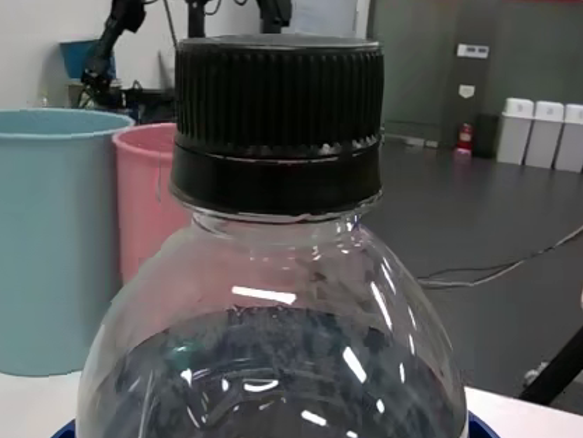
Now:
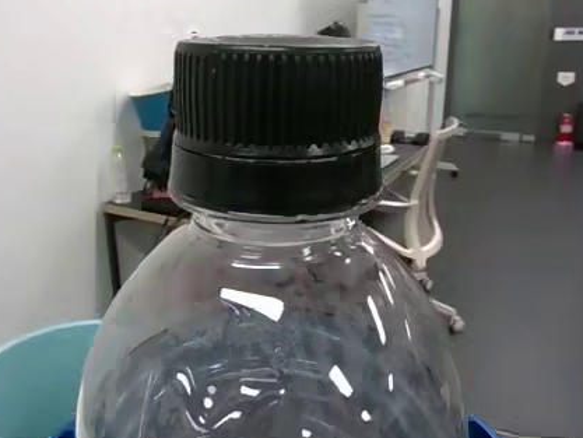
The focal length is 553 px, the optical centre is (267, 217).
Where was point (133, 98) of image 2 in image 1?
[61, 45]
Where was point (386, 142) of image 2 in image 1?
hidden
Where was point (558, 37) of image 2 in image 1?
[461, 53]
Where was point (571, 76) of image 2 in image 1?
[471, 89]
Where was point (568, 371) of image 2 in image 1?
[460, 327]
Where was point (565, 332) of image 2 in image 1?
[459, 297]
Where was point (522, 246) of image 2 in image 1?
[423, 230]
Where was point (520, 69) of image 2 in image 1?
[427, 80]
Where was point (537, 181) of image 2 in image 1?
[439, 179]
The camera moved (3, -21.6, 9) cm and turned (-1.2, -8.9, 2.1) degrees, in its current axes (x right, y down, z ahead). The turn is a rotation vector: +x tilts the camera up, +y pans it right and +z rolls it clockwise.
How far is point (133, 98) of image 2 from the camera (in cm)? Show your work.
Same point in image 1: (61, 45)
Lens distortion: small
With the camera's turn undone = (61, 45) rotated by (1.2, 8.9, -2.1) degrees = (147, 46)
Parallax in y = 46 − 98 = -52 px
Pixels from centre = 46 − 217 = -171 px
Depth = (focal length × move down − pixels from centre × move ahead) ÷ parallax = (553 × (-21.6) − (-171) × 9) ÷ (-52) = (-11944.8 − (-1539)) ÷ (-52) = -10405.8 ÷ (-52) = 200.1 cm
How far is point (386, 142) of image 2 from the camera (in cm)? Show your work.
Same point in image 1: hidden, so can't triangulate
Estimated depth ≈ 282.6 cm
